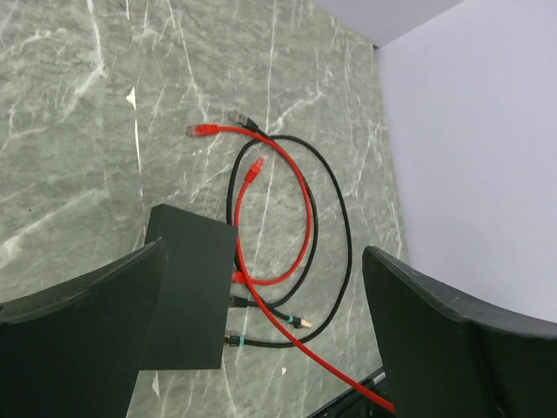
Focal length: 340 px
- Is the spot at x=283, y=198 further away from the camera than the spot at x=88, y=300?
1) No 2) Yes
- 2)
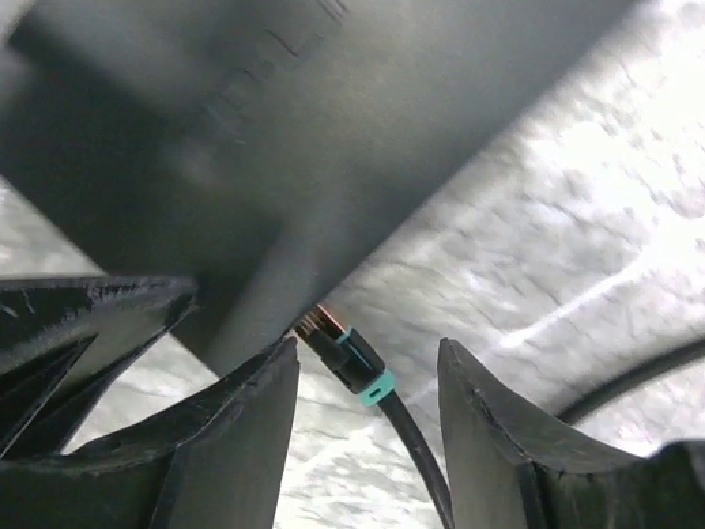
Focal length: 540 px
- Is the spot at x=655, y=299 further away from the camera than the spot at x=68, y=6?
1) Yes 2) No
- 1)
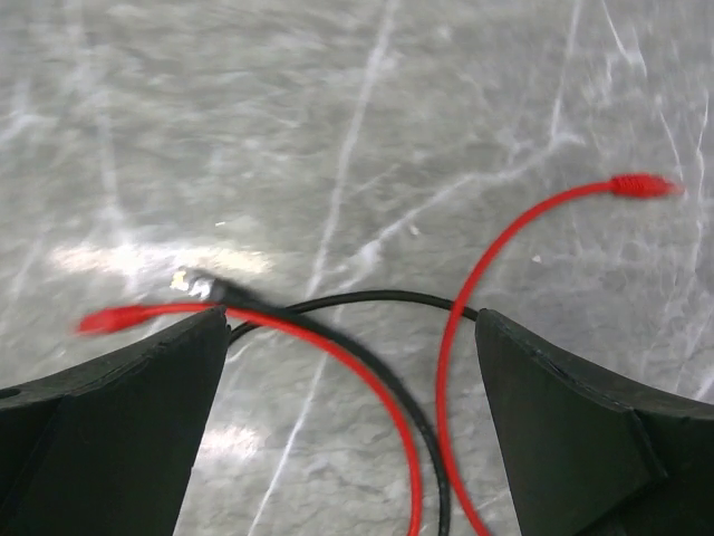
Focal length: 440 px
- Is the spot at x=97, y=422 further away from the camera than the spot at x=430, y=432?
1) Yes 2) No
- 2)
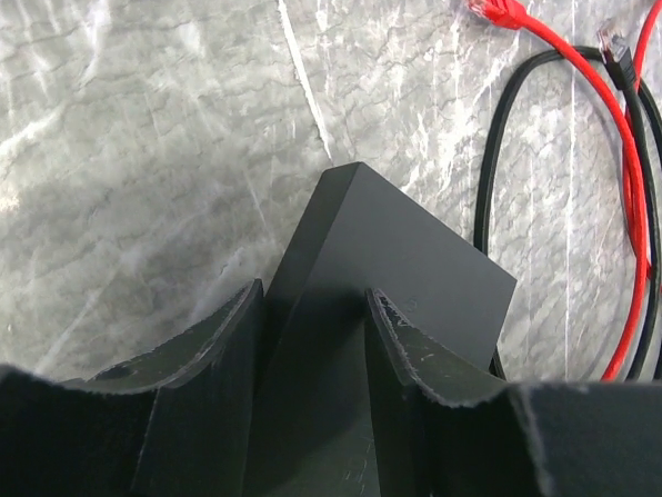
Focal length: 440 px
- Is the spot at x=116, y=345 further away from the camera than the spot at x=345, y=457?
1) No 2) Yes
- 1)
